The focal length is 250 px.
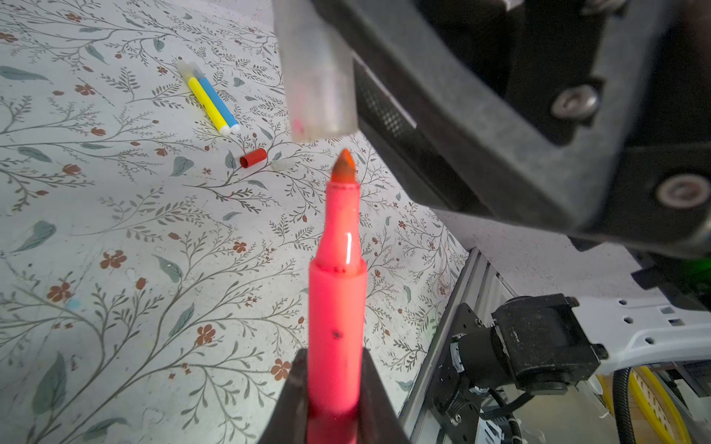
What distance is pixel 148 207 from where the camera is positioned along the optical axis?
0.246 metres

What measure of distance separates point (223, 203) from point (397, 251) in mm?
279

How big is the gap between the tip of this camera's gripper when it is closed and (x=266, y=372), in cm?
16.4

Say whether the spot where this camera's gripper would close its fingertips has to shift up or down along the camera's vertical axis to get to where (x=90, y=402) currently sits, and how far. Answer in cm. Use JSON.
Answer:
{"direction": "down", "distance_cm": 6.1}

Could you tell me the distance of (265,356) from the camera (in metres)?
0.231

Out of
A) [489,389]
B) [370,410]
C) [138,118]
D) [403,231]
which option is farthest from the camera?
[403,231]

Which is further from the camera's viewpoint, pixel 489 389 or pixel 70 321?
pixel 489 389

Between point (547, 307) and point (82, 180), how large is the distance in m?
0.481

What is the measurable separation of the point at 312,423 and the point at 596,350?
31.3 centimetres

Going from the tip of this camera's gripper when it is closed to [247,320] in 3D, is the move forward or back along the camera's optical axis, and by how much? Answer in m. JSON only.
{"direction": "forward", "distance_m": 0.145}

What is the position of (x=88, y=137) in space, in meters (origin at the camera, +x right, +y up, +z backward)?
(-0.248, 0.078, -0.251)

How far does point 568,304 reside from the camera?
26.2cm

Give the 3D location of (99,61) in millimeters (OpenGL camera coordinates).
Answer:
(-289, 183, -307)

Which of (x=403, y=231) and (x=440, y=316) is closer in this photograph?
(x=440, y=316)

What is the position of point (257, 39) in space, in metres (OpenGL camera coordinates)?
(-0.176, 0.389, -0.573)

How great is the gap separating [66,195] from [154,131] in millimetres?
114

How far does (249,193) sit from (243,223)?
0.045 m

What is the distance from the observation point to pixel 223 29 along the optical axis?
51.8 cm

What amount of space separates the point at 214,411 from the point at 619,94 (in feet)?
0.863

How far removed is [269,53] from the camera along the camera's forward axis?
1.853 ft

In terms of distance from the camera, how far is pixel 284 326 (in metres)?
0.255

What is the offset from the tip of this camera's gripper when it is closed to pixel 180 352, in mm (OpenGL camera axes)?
(-122, -49, -106)

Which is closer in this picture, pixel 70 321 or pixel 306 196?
pixel 70 321

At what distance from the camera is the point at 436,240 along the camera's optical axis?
20.29 inches

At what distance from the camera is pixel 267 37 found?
0.607 metres

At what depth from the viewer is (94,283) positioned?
7.64 inches

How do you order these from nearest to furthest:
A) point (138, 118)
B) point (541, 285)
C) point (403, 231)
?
point (138, 118)
point (403, 231)
point (541, 285)
